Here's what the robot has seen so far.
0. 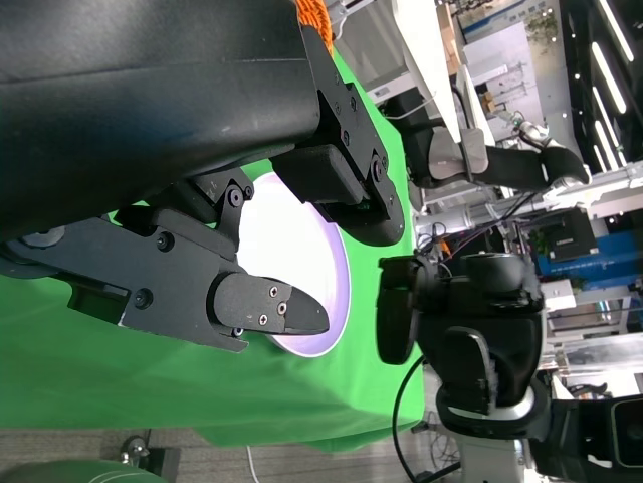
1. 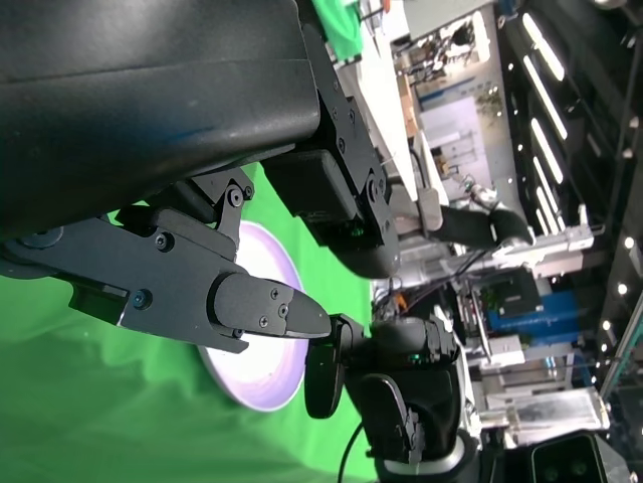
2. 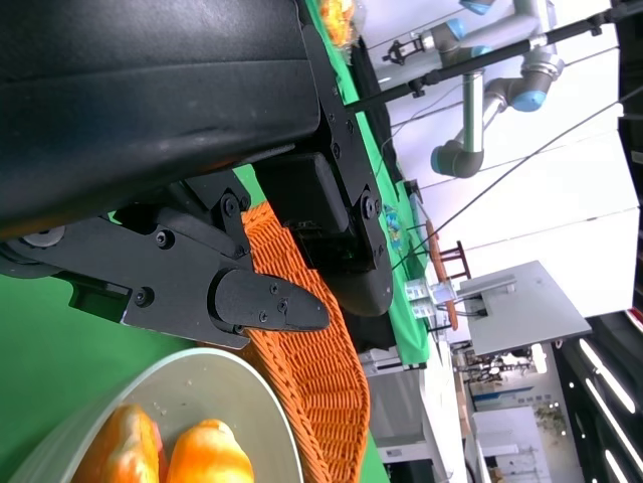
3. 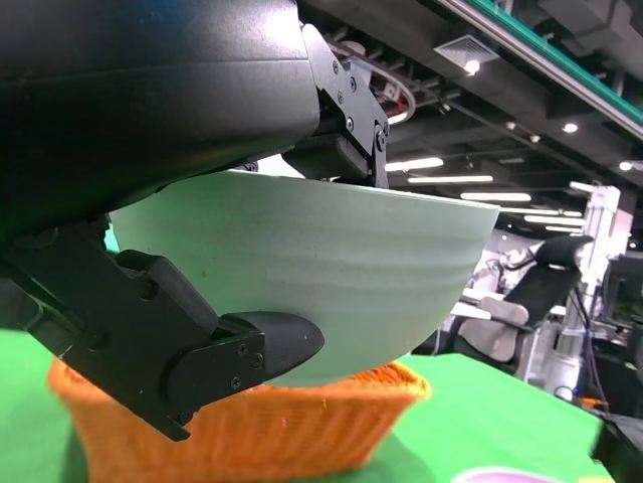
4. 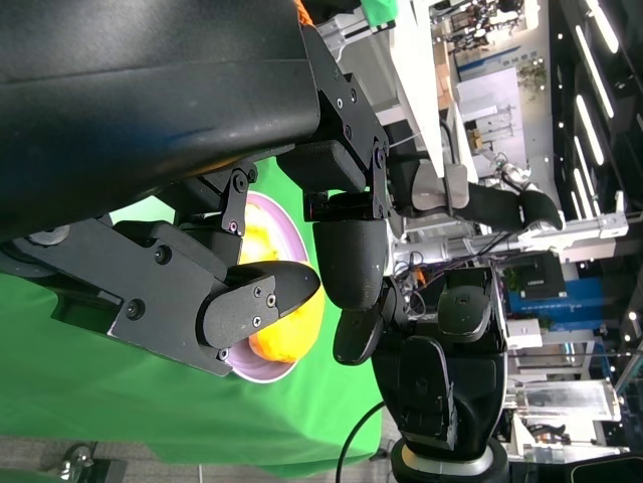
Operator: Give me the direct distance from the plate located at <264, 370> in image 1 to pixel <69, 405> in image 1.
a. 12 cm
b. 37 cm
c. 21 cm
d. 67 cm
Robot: c. 21 cm
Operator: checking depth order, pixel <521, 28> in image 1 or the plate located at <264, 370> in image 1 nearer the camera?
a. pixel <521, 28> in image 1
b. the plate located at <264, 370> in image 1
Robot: b. the plate located at <264, 370> in image 1
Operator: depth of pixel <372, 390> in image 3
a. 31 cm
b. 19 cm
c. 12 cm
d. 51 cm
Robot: a. 31 cm
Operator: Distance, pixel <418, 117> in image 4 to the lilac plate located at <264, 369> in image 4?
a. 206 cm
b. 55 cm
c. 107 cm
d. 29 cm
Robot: c. 107 cm
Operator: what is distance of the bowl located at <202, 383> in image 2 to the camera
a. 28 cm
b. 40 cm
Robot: a. 28 cm
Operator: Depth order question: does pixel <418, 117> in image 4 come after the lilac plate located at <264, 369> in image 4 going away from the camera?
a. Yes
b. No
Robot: a. Yes
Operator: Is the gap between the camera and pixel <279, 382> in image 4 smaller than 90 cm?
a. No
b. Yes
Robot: b. Yes
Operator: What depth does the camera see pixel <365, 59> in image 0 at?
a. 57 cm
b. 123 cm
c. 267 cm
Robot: b. 123 cm
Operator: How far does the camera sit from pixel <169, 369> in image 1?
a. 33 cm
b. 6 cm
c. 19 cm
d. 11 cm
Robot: a. 33 cm
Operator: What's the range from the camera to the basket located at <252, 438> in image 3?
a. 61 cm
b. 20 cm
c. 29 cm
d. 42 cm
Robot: c. 29 cm
